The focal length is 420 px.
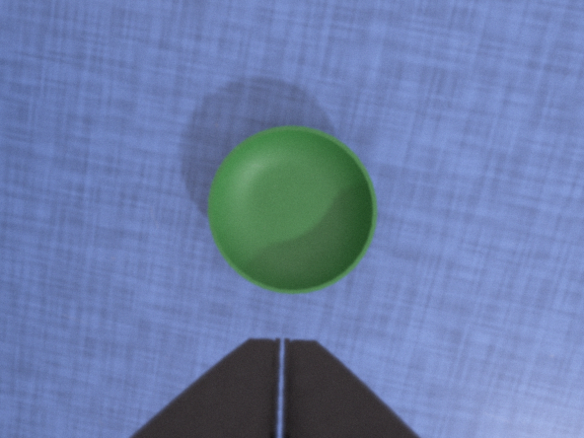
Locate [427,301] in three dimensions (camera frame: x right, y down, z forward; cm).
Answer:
(10.2, 6.2, 31.3)

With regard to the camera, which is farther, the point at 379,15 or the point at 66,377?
the point at 66,377

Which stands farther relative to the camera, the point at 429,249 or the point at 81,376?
the point at 81,376

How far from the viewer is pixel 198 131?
307 mm

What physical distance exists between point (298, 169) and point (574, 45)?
20.1 cm

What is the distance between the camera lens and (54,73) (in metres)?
0.308

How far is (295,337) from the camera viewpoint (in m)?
0.326

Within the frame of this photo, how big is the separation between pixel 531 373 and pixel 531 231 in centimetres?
10.9

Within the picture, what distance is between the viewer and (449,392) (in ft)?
1.061

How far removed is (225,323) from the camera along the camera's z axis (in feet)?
1.080

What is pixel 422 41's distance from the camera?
0.933 ft

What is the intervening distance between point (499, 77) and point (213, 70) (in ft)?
0.653

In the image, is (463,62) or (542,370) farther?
(542,370)

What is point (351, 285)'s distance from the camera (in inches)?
12.44

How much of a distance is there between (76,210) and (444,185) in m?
0.280

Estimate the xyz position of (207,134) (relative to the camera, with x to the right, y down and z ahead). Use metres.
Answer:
(-0.062, -0.062, 0.306)

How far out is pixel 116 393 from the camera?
347mm
